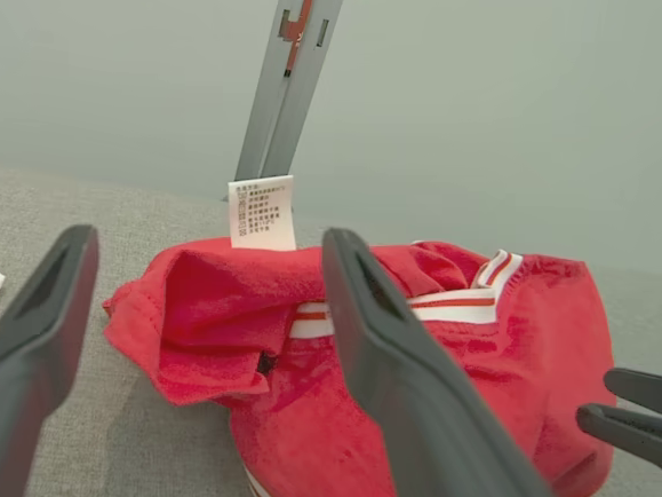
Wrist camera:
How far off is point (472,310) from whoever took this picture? About 27.6 centimetres from the camera.
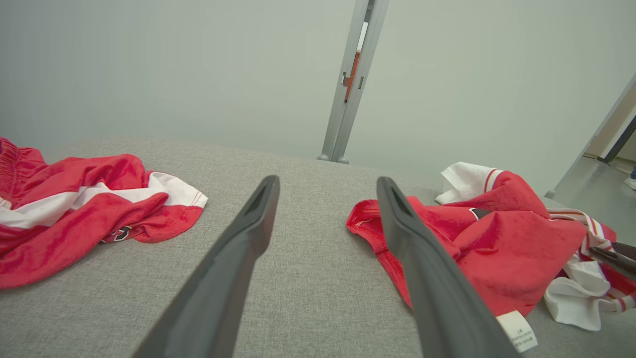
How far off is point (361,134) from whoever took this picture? About 77.4 centimetres from the camera.
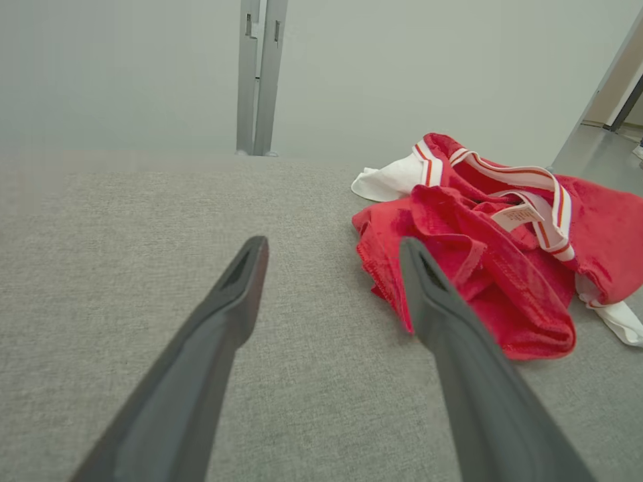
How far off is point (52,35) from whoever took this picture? About 49.1 centimetres from the camera.
